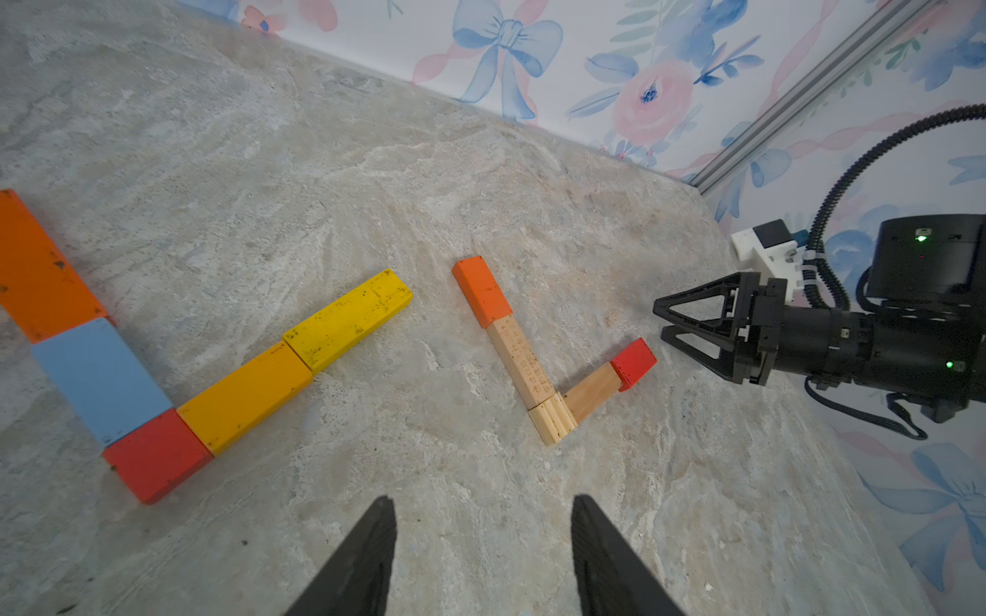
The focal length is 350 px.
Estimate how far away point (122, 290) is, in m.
0.203
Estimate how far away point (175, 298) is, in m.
0.213
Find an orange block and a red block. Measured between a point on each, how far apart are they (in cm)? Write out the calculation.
Orange block: at (491, 306), depth ~ 30.1 cm
Red block: at (159, 454), depth ~ 16.8 cm
Gap in the image plane ~ 17.8 cm
Depth gap = 30.1 - 16.8 = 13.3 cm
Distance = sqrt(gap in the image plane**2 + depth gap**2) = sqrt(17.8**2 + 13.3**2) = 22.2 cm
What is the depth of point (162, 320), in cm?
20.5
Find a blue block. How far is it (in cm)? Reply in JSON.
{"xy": [104, 381], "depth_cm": 17.0}
